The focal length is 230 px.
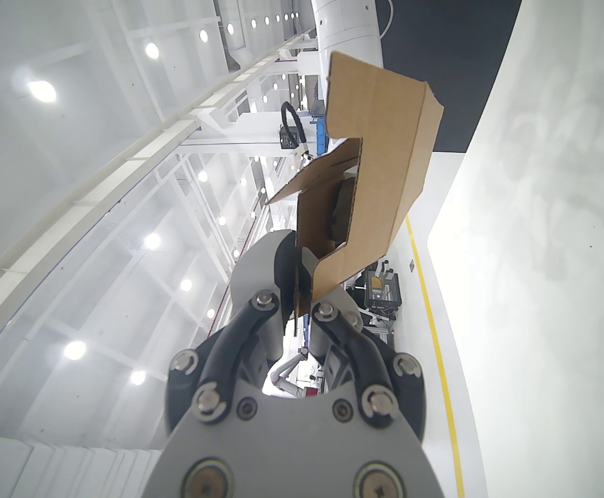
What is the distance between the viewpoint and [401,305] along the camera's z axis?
9.316ft

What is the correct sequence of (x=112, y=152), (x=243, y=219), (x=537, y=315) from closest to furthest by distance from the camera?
1. (x=537, y=315)
2. (x=112, y=152)
3. (x=243, y=219)

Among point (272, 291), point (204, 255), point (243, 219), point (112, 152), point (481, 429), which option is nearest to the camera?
point (272, 291)

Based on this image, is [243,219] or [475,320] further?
[243,219]

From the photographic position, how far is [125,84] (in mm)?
3738

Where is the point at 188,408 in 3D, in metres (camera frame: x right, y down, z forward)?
(-0.030, 0.044, 0.061)

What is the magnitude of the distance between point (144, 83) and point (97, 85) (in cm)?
92.3

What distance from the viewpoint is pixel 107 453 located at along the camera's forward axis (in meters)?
3.671

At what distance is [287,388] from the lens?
10.875 ft

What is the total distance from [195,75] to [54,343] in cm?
612.2

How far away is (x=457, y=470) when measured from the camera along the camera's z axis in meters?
1.346

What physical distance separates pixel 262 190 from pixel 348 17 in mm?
8253

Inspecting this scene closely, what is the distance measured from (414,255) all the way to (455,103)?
1.997 metres

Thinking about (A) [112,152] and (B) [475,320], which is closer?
(B) [475,320]

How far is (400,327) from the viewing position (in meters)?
2.814

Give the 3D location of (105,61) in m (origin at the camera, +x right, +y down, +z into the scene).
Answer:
(-3.094, -3.113, 3.329)

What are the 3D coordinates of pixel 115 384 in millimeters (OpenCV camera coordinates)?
(-3477, 2560, 4139)

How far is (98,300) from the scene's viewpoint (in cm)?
382.9

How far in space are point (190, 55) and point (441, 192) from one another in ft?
20.257

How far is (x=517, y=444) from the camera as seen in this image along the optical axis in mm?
280

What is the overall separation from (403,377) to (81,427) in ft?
19.793

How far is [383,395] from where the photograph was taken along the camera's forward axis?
5.9 cm
